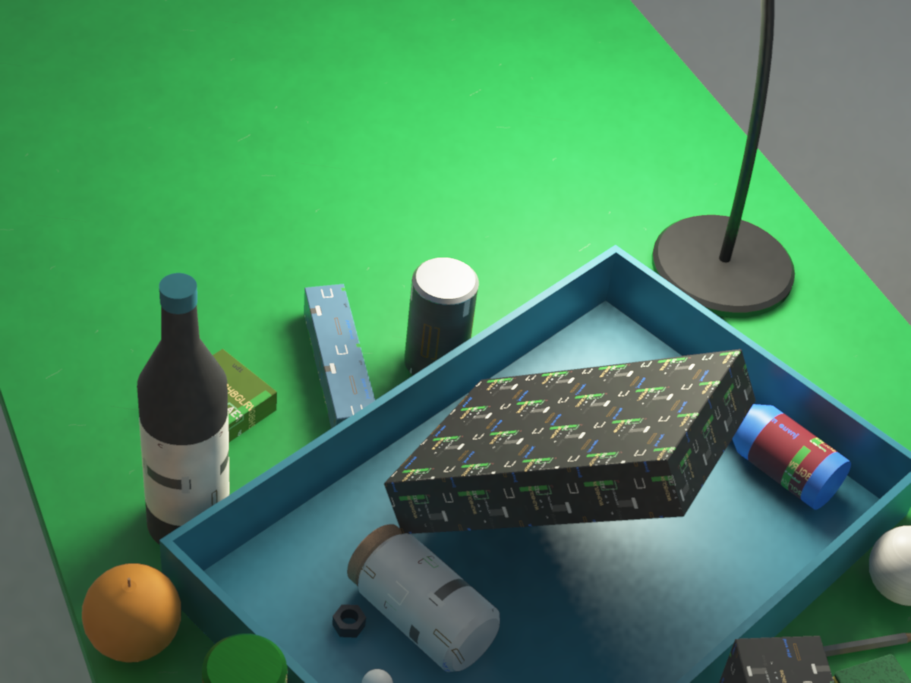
depth of the nut at pixel (348, 613)
Give it in m. Use a full sentence.
Answer:
Judging by eye, the nut at pixel (348, 613) is 1.44 m from the camera.
Quick one: the jar at pixel (423, 597) or the box at pixel (336, 352), which is farther out from the camera? Use a full sentence.
Answer:
Looking at the box at pixel (336, 352) and the jar at pixel (423, 597), the one further back is the box.
Q: distance between the box at pixel (336, 352) and the jar at pixel (423, 597) (m)? Use a full sentence.
Answer:
The segment joining the box at pixel (336, 352) and the jar at pixel (423, 597) has a length of 0.33 m.
Please compare point (70, 105) and point (202, 417) and say which is nearer to the camera. Use a full sentence.
Answer:
From the camera's viewpoint, the closer of point (70, 105) and point (202, 417) is point (202, 417).
Identify whichever of point (505, 682) and point (105, 206) lies farther from the camera. Use a full sentence.
Answer:
Of the two, point (505, 682) and point (105, 206), the farther is point (105, 206).
Need the farther of point (383, 11) and point (899, 681) from the camera. Use a full sentence.
Answer:
Comparing how far point (383, 11) and point (899, 681) are from the camera, the farther is point (383, 11).
